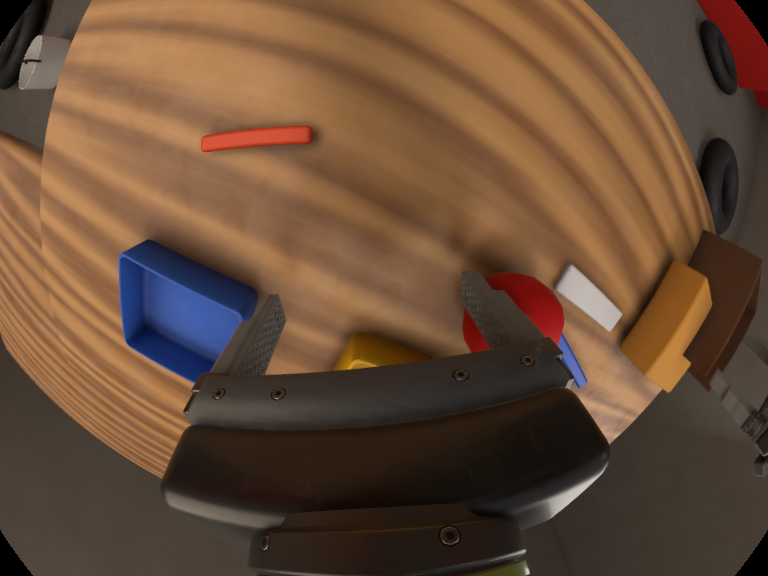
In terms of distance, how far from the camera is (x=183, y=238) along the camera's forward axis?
0.571ft

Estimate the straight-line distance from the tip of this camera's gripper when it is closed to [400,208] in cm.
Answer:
6.4

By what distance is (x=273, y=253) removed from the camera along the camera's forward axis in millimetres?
186

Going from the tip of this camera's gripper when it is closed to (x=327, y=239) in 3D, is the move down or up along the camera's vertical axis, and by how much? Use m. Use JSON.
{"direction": "up", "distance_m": 0.039}

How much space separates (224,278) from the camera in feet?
0.601

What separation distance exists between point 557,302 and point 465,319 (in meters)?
0.066

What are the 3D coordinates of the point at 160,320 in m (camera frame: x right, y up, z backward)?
(-0.215, -0.031, -0.200)

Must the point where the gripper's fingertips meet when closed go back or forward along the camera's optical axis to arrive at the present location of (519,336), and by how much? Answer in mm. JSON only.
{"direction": "back", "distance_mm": 65}

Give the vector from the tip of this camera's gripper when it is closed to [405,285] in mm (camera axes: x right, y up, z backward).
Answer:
(24, 7, -41)

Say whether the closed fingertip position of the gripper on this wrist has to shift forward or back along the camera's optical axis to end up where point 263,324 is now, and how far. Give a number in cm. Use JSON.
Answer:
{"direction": "back", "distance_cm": 3.3}

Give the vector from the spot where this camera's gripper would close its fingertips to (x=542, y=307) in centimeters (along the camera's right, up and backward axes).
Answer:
(10.4, -0.7, 1.7)

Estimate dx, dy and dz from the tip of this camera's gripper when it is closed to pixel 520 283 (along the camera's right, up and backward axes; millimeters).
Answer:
(95, 8, 4)

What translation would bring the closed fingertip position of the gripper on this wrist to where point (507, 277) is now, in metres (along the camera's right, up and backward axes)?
(0.089, 0.012, -0.003)

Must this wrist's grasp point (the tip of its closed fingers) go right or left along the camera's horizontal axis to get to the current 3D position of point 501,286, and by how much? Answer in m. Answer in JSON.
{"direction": "right", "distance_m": 0.083}

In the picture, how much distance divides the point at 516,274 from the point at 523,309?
3.6 centimetres

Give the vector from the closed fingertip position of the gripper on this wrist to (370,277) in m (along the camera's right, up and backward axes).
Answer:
(-0.002, 0.013, -0.036)

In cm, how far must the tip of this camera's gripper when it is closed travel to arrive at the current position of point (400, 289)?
4.7

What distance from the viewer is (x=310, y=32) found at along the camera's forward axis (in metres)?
0.119

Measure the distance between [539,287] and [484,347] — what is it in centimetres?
5.3

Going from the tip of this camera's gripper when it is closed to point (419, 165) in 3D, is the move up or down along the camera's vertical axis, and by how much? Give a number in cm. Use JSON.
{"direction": "up", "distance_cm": 8.6}
